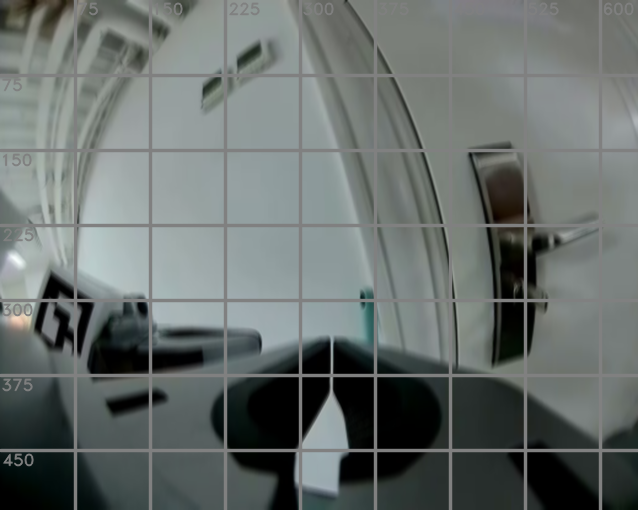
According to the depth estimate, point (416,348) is 24 cm from the camera.
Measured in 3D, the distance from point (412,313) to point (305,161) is 28 cm.
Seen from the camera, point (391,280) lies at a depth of 23 cm.
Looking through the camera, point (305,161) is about 27 cm away.
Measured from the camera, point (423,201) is 22 cm away.
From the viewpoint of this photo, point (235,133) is 31 cm away.
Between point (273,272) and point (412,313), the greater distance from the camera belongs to point (273,272).
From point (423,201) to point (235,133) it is 36 cm.
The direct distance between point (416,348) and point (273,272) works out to 26 cm.
